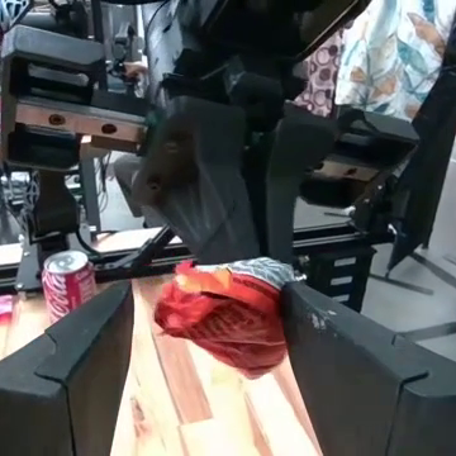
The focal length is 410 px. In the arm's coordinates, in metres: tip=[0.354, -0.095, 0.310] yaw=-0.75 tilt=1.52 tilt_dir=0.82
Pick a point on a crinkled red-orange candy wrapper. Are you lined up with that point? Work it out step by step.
Crinkled red-orange candy wrapper: at (226, 310)
Where the gripper would land if lowered straight down: (212, 333)
Offset right in the image ≈ 0.004 m
Offset up in the image ≈ 0.003 m
Image right, in the arm's axes = (cos(yaw), sin(yaw)) = (cos(-0.75), sin(-0.75)) = (0.732, -0.682)
Image up, in the arm's axes = (-sin(yaw), cos(yaw)) = (0.682, 0.732)
Move = offset right · image right + offset up · image up = 0.004 · (0.732, -0.682) + 0.003 · (0.682, 0.732) = (0.005, -0.001) m
New position = tip + move = (0.354, -0.095) + (0.005, -0.001) = (0.359, -0.096) m
Length of the move = √(0.005² + (-0.001)²) = 0.005 m
Lined up (within 0.02 m)? 0.005 < 0.02, so yes
